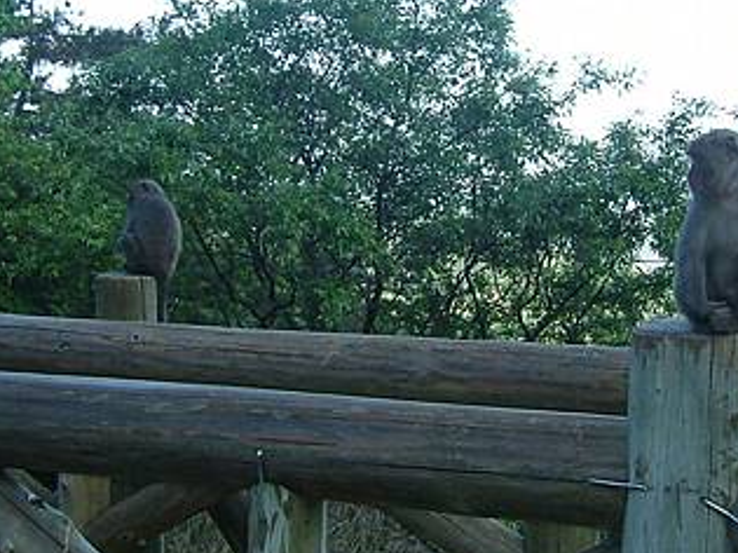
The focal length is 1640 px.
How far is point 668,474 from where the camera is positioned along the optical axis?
9.22 feet

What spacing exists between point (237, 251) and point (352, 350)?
943 centimetres

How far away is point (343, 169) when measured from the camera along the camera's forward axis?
44.5 feet

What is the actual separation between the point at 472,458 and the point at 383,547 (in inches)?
237

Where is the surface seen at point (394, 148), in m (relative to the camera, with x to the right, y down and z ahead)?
(0.22, -1.07, 13.67)

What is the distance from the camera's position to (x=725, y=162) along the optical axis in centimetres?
421

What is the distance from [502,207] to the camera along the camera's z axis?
1350cm

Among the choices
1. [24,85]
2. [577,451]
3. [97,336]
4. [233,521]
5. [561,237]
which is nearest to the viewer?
[577,451]

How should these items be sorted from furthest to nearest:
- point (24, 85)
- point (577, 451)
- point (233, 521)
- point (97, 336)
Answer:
point (24, 85) → point (233, 521) → point (97, 336) → point (577, 451)

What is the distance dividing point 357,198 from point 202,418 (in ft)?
34.4

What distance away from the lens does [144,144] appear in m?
13.5

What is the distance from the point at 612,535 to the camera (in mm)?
2969

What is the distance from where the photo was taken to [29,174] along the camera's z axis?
51.9 ft

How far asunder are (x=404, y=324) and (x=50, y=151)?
147 inches

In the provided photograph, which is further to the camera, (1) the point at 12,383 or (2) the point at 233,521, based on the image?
(2) the point at 233,521

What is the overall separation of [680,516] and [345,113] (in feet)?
36.5

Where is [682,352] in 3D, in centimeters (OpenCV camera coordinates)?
(54, 13, 279)

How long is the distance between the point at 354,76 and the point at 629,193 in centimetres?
248

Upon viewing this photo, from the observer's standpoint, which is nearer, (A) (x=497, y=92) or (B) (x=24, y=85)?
(A) (x=497, y=92)

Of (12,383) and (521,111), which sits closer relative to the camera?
(12,383)

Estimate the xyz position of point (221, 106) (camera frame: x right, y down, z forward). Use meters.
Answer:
(-1.25, -1.44, 13.90)

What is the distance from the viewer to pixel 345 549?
887cm

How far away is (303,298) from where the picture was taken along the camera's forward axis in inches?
541
